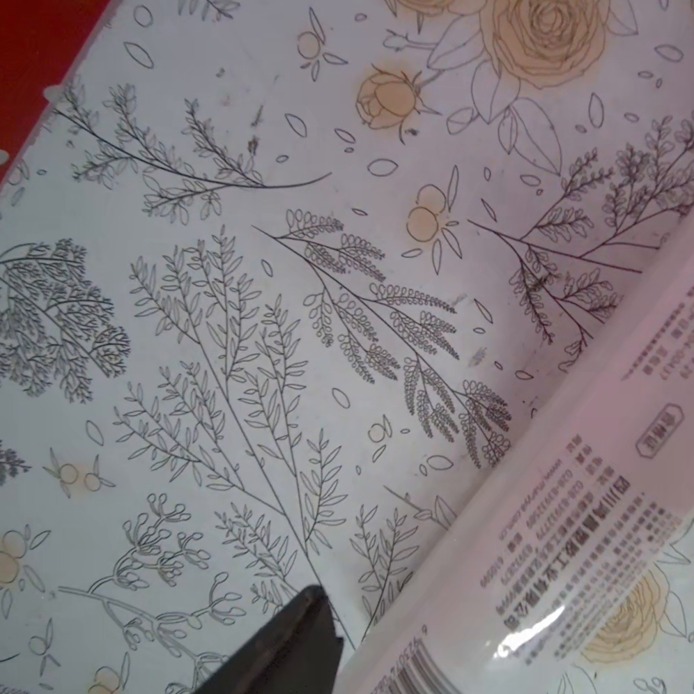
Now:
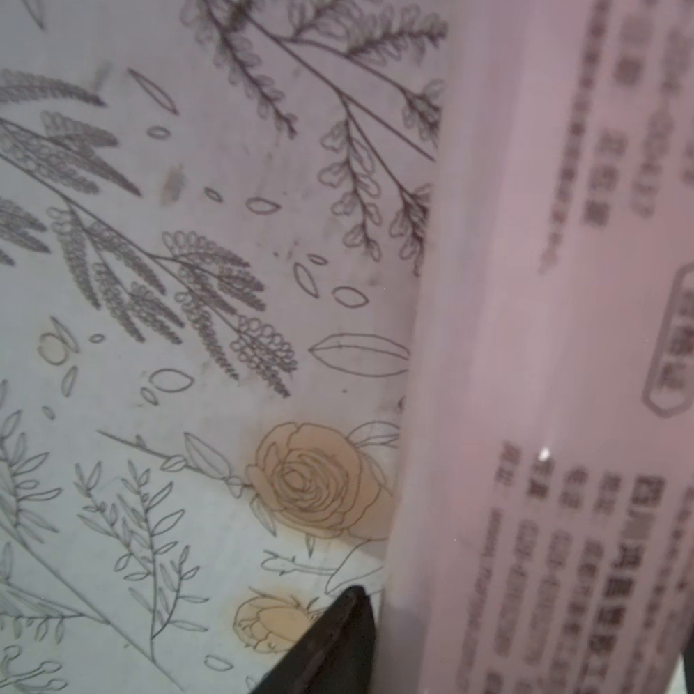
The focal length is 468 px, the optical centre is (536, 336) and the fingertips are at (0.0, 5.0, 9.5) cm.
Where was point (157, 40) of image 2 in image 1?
[493, 288]
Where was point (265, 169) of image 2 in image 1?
[530, 357]
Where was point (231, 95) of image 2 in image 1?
[523, 319]
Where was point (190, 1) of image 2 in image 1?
[516, 274]
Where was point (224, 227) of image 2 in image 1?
[499, 382]
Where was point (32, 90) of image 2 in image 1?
[420, 300]
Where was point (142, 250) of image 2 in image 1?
[449, 387]
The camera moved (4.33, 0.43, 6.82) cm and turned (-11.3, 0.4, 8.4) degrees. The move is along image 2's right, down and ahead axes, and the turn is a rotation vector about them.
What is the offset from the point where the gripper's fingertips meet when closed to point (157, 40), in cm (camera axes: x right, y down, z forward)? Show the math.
Match in image 1: (493, 288)
Lens distortion: small
With the camera's turn undone = (493, 288) rotated by (11.3, -0.4, -8.4) degrees = (474, 199)
Disparity in x = 474 - 157 = 317 px
Pixels from centre = 474 - 536 = -62 px
Depth = (focal length * move right - pixels from centre * move ahead) / disparity = (468 * 4.33 - (-62) * 6.82) / 317 = (2026.44 - (-422.84)) / 317 = 2449.28 / 317 = 7.7 cm
Right of the camera ≈ -6.3 cm
Down from the camera ≈ -4.6 cm
Offset = (right, down, depth) - fingertips = (-6.3, -4.6, 7.7) - (0.0, 5.0, 9.5) = (-6.3, -9.6, -1.8) cm
Between the fingers? no
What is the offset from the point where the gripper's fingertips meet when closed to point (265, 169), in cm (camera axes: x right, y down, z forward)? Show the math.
Match in image 1: (530, 357)
Lens distortion: small
With the camera's turn undone = (530, 357) rotated by (11.3, -0.4, -8.4) degrees = (523, 265)
Disparity in x = 523 - 265 = 258 px
Pixels from centre = 523 - 536 = -13 px
Depth = (focal length * move right - pixels from centre * move ahead) / disparity = (468 * 4.33 - (-13) * 6.82) / 258 = (2026.44 - (-88.66)) / 258 = 2115.1 / 258 = 8.2 cm
Right of the camera = (x - centre x) * depth / focal length = (265 - 536) * 8.2 / 468 = -4.7 cm
Down from the camera = (y - centre y) * depth / focal length = (169 - 336) * 8.2 / 468 = -2.9 cm
Offset = (right, down, depth) - fingertips = (-4.7, -2.9, 8.2) - (0.0, 5.0, 9.5) = (-4.7, -7.9, -1.3) cm
Between the fingers? no
